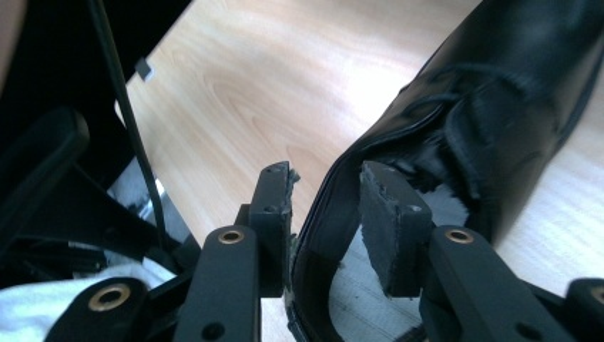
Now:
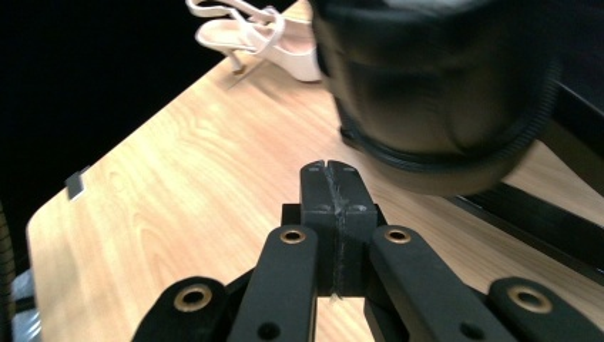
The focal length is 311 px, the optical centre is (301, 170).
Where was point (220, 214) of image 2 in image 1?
[280, 53]
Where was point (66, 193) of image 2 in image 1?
[138, 76]
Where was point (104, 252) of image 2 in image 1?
[185, 108]
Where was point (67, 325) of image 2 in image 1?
[171, 161]
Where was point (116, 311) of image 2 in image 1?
[207, 143]
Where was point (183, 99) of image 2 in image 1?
out of view
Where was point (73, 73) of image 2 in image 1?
out of view
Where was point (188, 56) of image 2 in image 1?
out of view
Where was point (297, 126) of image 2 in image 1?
out of view
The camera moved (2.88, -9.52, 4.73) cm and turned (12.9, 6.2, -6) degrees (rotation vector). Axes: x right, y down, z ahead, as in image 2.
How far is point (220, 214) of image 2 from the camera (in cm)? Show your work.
Same point in image 1: (280, 53)
Lens distortion: small
Corrected for the turn = (280, 53) rotated by (-12.9, -6.2, 6) degrees = (256, 124)
Disparity in y = 124 − 214 = -90 px
Pixels from centre = 124 − 170 = -46 px
Depth = (focal length × move down − pixels from centre × move ahead) ÷ disparity = (311 × (-9.52) − (-46) × 4.73) ÷ (-90) = (-2960.72 − (-217.58)) ÷ (-90) = -2743.14 ÷ (-90) = 30.5 cm
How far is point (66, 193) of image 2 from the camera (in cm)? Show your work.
Same point in image 1: (138, 76)
Lens distortion: small
Corrected for the turn = (138, 76) rotated by (-12.9, -6.2, 6) degrees = (109, 127)
Disparity in y = 127 − 193 = -66 px
Pixels from centre = 127 − 170 = -43 px
Depth = (focal length × move down − pixels from centre × move ahead) ÷ disparity = (311 × (-9.52) − (-43) × 4.73) ÷ (-66) = (-2960.72 − (-203.39)) ÷ (-66) = -2757.33 ÷ (-66) = 41.8 cm
